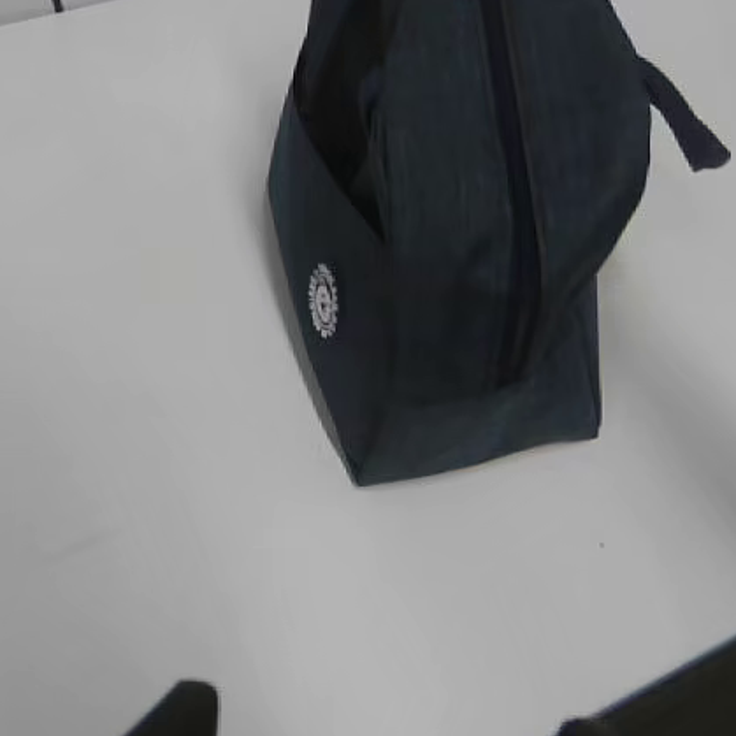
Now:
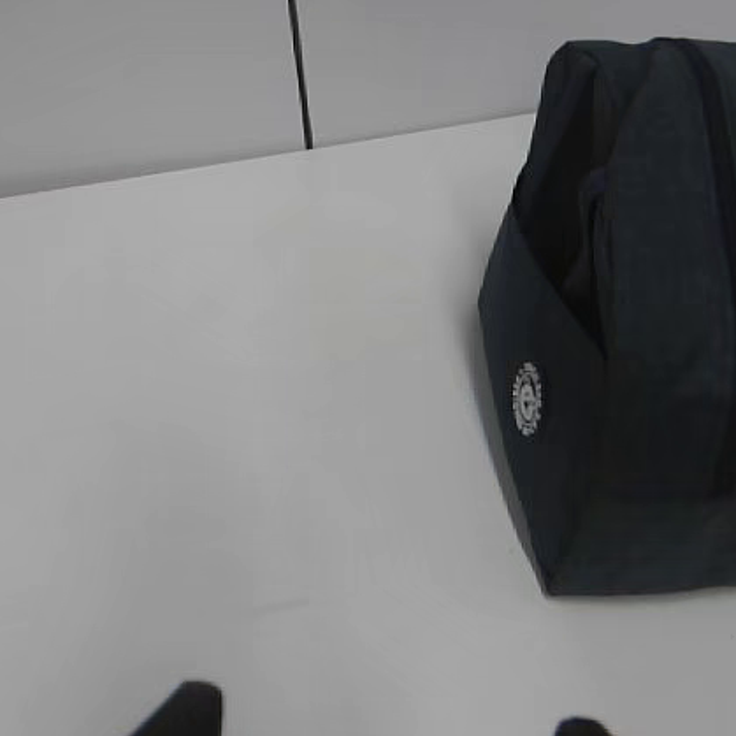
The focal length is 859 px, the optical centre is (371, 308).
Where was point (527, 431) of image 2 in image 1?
[326, 333]
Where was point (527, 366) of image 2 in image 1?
[321, 267]
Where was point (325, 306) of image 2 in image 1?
[103, 204]
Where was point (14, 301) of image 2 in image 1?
out of view
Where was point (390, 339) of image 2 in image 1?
[179, 236]
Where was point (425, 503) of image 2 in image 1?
[231, 410]
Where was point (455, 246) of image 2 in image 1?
[239, 121]
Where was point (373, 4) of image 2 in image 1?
out of view
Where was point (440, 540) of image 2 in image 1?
[248, 446]
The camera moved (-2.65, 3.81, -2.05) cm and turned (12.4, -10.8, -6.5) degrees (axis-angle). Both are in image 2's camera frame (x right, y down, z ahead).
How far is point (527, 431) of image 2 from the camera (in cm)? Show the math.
In image 1: (326, 333)
Lens distortion: small
Corrected for the turn = (326, 333) rotated by (-12.4, 10.8, 6.5) degrees = (477, 528)
Parallax in y = 528 − 431 = 97 px
Pixels from centre = 528 − 308 = 220 px
Depth = (focal length × move down − pixels from centre × move ahead) ÷ parallax = (859 × 3.81 − 220 × (-2.05)) ÷ 97 = (3272.79 − (-451)) ÷ 97 = 3723.79 ÷ 97 = 38.4 cm
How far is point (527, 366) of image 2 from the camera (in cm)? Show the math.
In image 1: (321, 267)
Lens distortion: small
Corrected for the turn = (321, 267) rotated by (-12.4, 10.8, 6.5) degrees = (479, 459)
Parallax in y = 459 − 366 = 93 px
Pixels from centre = 459 − 308 = 151 px
Depth = (focal length × move down − pixels from centre × move ahead) ÷ parallax = (859 × 3.81 − 151 × (-2.05)) ÷ 93 = (3272.79 − (-309.55)) ÷ 93 = 3582.34 ÷ 93 = 38.5 cm
